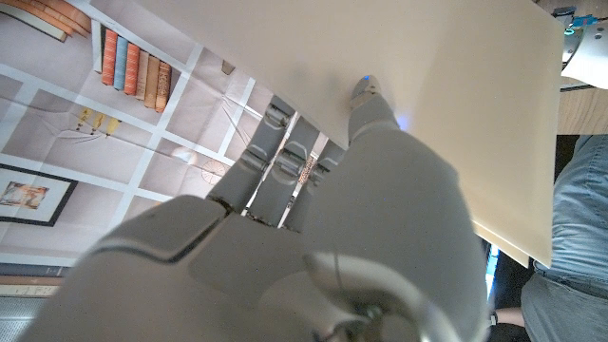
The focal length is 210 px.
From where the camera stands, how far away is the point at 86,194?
443 millimetres

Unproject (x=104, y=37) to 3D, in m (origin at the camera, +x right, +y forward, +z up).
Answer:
(-0.410, 0.427, 0.263)

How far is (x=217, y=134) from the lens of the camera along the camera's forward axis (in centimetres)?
58.3

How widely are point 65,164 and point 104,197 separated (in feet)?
0.278

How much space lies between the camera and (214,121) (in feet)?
1.886

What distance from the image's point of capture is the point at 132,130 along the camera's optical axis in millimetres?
474

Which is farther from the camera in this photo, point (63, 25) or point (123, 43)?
point (123, 43)

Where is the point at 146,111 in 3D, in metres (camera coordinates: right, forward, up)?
(-0.370, 0.486, 0.142)

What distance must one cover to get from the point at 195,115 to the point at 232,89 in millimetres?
122

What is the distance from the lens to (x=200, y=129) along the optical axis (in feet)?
1.828

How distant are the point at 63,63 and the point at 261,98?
0.407m

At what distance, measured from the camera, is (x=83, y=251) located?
450mm

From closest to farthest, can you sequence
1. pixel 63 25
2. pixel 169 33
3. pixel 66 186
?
1. pixel 63 25
2. pixel 66 186
3. pixel 169 33

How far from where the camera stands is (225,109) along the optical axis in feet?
1.929

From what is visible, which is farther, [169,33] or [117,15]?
[169,33]

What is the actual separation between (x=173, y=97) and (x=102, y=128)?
0.152 m

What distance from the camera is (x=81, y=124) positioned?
0.426 m

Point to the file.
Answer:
[427,86]
